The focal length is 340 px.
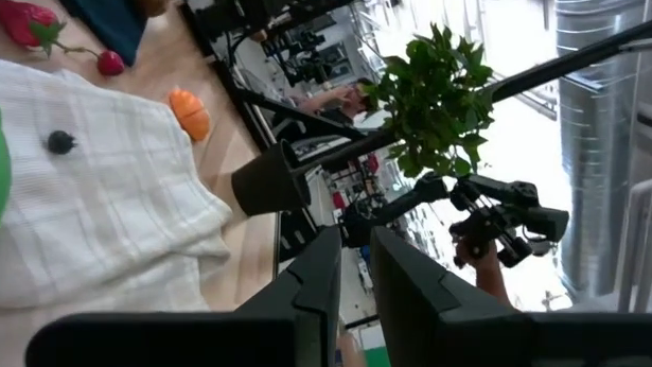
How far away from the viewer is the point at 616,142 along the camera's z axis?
235.7 centimetres

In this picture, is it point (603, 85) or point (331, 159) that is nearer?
point (331, 159)

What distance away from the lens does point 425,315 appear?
63 millimetres

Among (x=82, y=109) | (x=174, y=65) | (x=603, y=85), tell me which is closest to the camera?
(x=82, y=109)

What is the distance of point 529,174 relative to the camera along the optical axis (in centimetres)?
357.2

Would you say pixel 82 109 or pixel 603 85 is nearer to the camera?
pixel 82 109

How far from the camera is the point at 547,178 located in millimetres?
3338

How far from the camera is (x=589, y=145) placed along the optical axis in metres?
2.469

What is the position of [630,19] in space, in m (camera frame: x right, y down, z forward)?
(1.761, -0.948, 1.954)

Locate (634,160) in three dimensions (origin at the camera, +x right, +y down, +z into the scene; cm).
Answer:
(224.8, -16.5, 245.1)

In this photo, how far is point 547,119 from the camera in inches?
122.86

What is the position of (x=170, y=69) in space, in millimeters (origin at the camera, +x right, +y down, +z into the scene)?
(-220, -161, 486)

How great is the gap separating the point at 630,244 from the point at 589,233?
0.361 meters

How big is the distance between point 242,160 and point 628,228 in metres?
2.987

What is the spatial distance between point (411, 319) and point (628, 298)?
3690 mm

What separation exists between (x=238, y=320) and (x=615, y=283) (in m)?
4.127

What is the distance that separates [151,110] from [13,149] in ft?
0.564

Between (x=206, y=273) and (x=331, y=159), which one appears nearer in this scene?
(x=206, y=273)

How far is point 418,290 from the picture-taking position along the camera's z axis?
0.067 metres

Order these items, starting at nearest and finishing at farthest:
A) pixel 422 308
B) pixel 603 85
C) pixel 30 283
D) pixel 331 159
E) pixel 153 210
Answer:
pixel 422 308 → pixel 30 283 → pixel 153 210 → pixel 331 159 → pixel 603 85

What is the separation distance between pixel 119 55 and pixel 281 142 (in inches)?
9.71

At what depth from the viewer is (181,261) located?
32.7 cm

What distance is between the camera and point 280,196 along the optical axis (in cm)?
53.3
